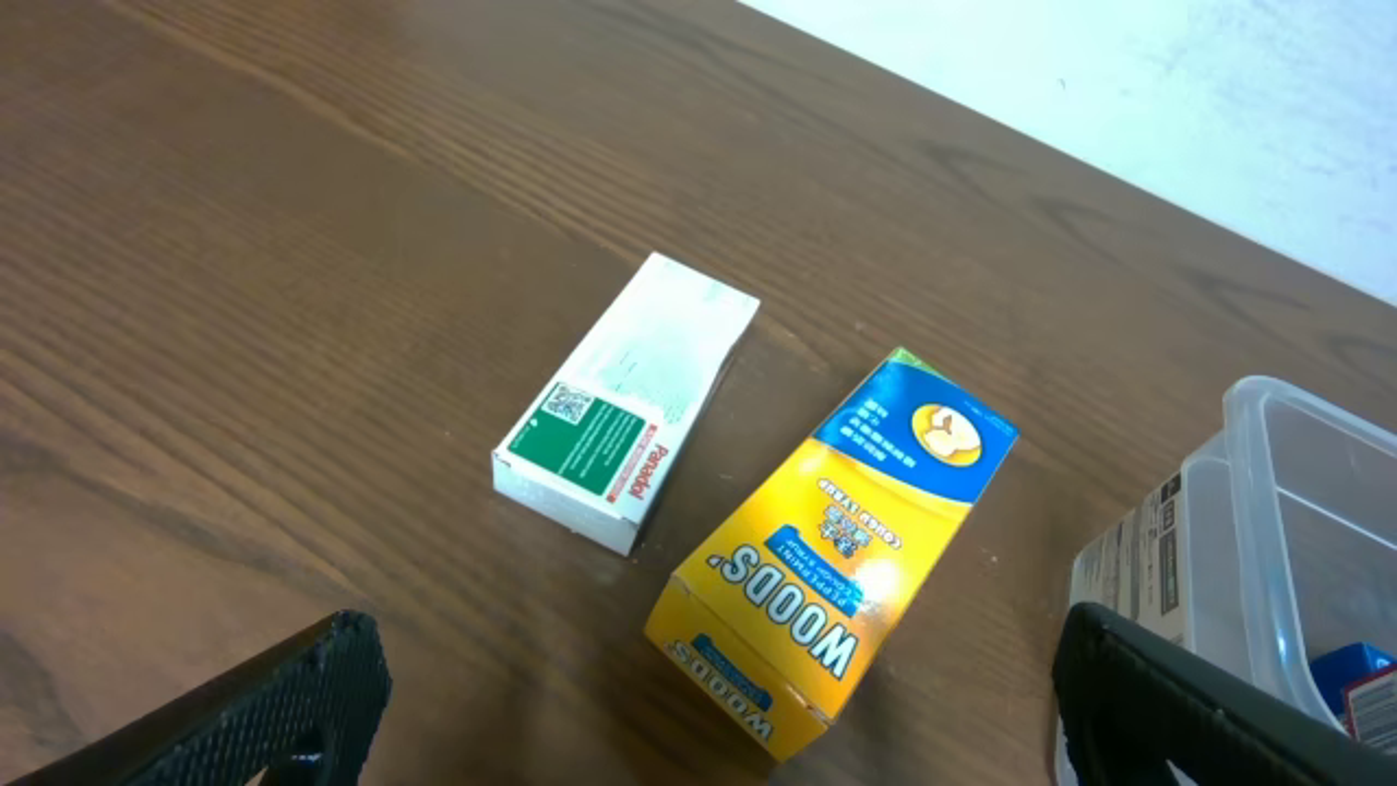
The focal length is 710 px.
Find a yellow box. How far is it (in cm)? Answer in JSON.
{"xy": [789, 597], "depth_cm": 19.8}
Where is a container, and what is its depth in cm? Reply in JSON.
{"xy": [1273, 505], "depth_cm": 18.6}
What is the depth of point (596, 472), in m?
0.227
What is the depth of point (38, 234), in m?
0.257
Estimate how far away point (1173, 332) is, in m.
0.415
